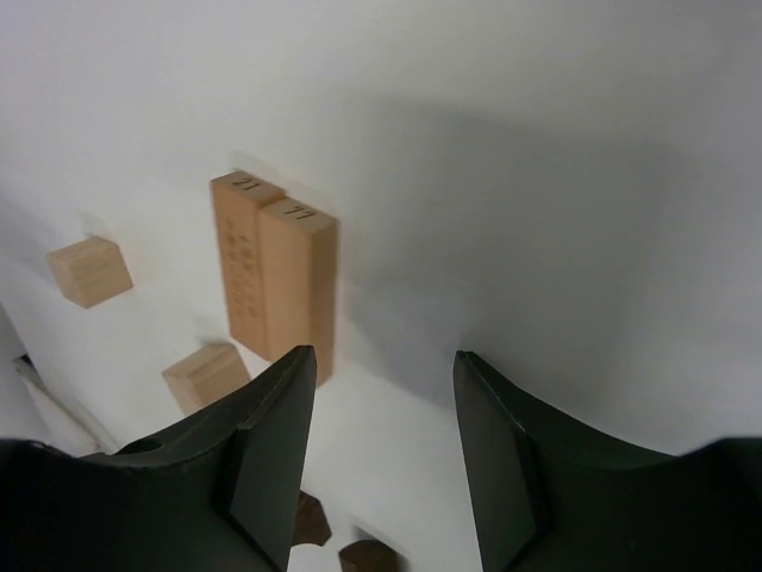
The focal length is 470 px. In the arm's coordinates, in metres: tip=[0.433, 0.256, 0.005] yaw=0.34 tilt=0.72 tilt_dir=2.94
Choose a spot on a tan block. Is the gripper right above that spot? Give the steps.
Tan block: at (239, 193)
Where the gripper would land: (409, 336)
Offset right in the picture: about -0.060 m
Offset up in the picture: about 0.043 m
Picture right, in the arm's axes = (cos(yaw), sin(yaw)) = (cos(0.34), sin(0.34)) = (0.943, 0.333)
Picture up, in the arm's axes = (-sin(yaw), cos(yaw)) = (-0.333, 0.943)
Move = offset right * picture right + offset up * picture up = -0.060 * (0.943, 0.333) + 0.043 * (-0.333, 0.943) = (-0.071, 0.021) m
Target = tip + move = (0.433, 0.256) + (-0.071, 0.021) = (0.362, 0.277) m
Length of the move = sqrt((-0.071)^2 + 0.021^2) = 0.074 m
Lined up (within 0.02 m)? 0.074 >= 0.02, so no
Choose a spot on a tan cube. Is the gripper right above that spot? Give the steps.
Tan cube: at (88, 268)
Where the gripper would land: (409, 336)
Offset right in the picture: about -0.208 m
Offset up in the picture: about -0.026 m (as if seen from straight overhead; perspective puts the point's pixel above the landing spot)
Picture right, in the arm's axes = (cos(yaw), sin(yaw)) = (cos(0.34), sin(0.34)) = (0.943, 0.333)
Picture up, in the arm's axes = (-sin(yaw), cos(yaw)) = (-0.333, 0.943)
Move = offset right * picture right + offset up * picture up = -0.208 * (0.943, 0.333) + (-0.026) * (-0.333, 0.943) = (-0.187, -0.094) m
Target = tip + move = (0.433, 0.256) + (-0.187, -0.094) = (0.246, 0.162) m
Length of the move = sqrt((-0.187)^2 + (-0.094)^2) = 0.209 m
Lined up (within 0.02 m)? 0.209 >= 0.02, so no
